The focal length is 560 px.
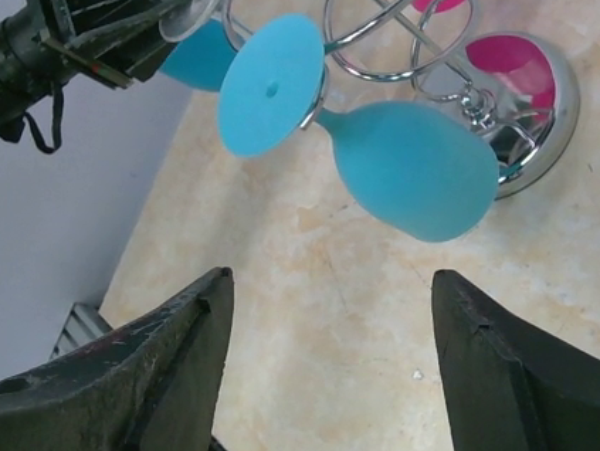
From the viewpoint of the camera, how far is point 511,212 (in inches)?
16.43

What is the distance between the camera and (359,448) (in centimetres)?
45.9

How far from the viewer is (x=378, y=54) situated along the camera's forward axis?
0.564 metres

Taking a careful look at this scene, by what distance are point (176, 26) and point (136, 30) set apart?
0.029 metres

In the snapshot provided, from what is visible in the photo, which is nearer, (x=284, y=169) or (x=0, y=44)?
(x=0, y=44)

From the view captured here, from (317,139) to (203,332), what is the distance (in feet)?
1.610

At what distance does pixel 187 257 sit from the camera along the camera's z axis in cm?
70.0

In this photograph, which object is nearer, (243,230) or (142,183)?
(243,230)

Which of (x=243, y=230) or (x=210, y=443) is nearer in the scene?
(x=210, y=443)

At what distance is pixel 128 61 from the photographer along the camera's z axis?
400mm

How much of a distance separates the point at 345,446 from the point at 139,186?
1.803ft

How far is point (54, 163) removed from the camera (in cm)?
79.0

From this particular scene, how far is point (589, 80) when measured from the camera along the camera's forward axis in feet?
1.309

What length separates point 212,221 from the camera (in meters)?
0.684

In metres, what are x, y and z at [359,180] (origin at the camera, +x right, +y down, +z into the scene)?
(0.034, -0.025, 0.311)

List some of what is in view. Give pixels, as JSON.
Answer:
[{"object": "blue glass", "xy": [406, 168]}, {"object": "wine glass rack", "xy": [539, 104]}]

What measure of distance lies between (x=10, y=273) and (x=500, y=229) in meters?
0.672

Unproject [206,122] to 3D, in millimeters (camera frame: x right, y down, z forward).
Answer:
(-125, -139, 756)
